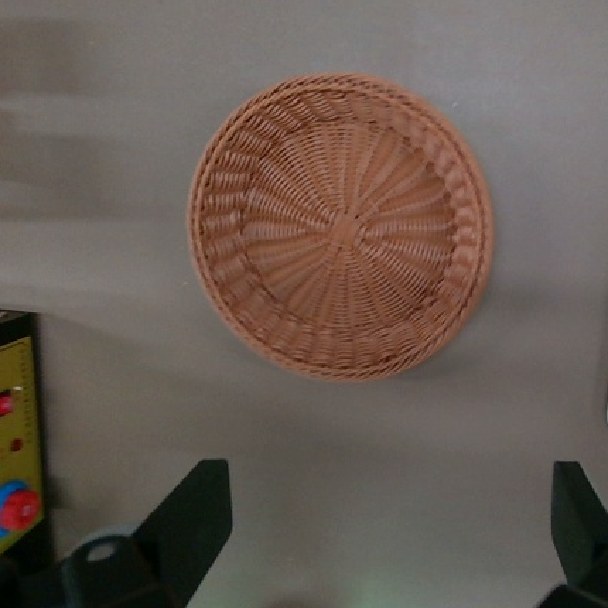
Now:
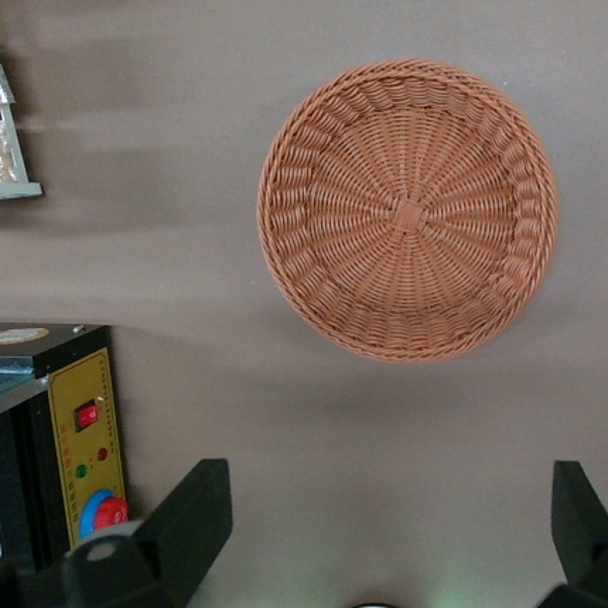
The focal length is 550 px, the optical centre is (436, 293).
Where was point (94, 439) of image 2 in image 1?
[6, 429]
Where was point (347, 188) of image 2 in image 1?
[284, 197]
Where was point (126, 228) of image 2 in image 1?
[58, 216]
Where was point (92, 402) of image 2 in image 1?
[7, 392]
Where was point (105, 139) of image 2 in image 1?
[40, 123]
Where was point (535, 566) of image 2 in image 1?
[451, 589]
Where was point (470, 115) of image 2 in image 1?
[414, 134]
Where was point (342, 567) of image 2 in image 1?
[259, 575]
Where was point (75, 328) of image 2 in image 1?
out of view
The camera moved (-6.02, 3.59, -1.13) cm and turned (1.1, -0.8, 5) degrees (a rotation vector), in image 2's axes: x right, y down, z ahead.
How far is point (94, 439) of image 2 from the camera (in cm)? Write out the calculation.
In image 1: (6, 429)
Lens distortion: small
Corrected for the turn = (6, 429) rotated by (-1.1, 0.8, -5) degrees = (30, 475)
Parallax in x = 30 - 94 = -64 px
Pixels from centre = 30 - 436 = -406 px
Depth = (focal length * move right - pixels from centre * move ahead) / parallax = (550 * (-6.02) - (-406) * (-1.13)) / (-64) = (-3311 - 458.78) / (-64) = -3769.78 / (-64) = 58.9 cm
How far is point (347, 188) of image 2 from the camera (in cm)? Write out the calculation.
In image 1: (284, 197)
Lens distortion: small
Corrected for the turn = (284, 197) rotated by (-1.1, 0.8, -5) degrees = (285, 221)
Parallax in x = 285 - 347 = -62 px
Pixels from centre = 285 - 436 = -151 px
Depth = (focal length * move right - pixels from centre * move ahead) / parallax = (550 * (-6.02) - (-151) * (-1.13)) / (-62) = (-3311 - 170.63) / (-62) = -3481.63 / (-62) = 56.2 cm
